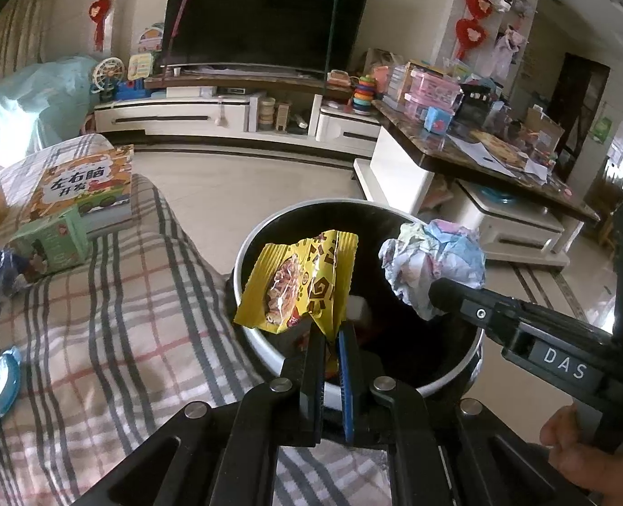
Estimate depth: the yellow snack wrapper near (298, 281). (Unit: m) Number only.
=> 0.123
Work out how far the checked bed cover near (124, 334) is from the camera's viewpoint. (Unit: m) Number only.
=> 0.154
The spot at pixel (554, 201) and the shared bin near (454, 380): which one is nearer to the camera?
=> shared bin near (454, 380)
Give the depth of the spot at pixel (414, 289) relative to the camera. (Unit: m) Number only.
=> 0.159
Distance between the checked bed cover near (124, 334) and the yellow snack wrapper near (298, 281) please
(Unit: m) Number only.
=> 0.134
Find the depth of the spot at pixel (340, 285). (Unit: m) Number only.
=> 0.119
